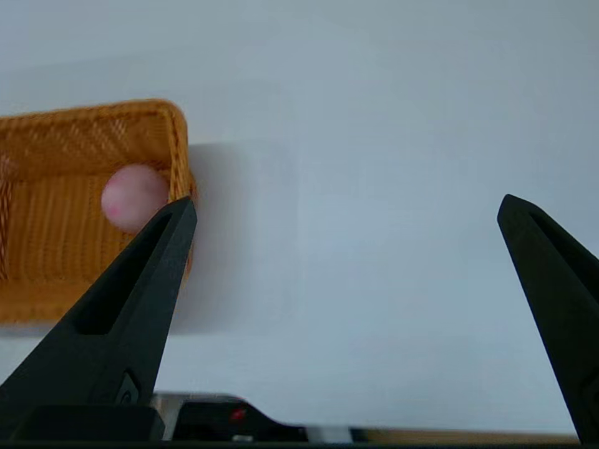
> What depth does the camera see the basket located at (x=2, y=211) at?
About 18.0 inches
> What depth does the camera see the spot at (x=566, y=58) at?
About 15.1 inches
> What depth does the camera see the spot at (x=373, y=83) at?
About 16.5 inches
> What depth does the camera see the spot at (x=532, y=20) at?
About 15.7 inches
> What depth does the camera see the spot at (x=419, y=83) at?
About 16.1 inches
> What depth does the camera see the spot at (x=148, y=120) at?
About 14.8 inches
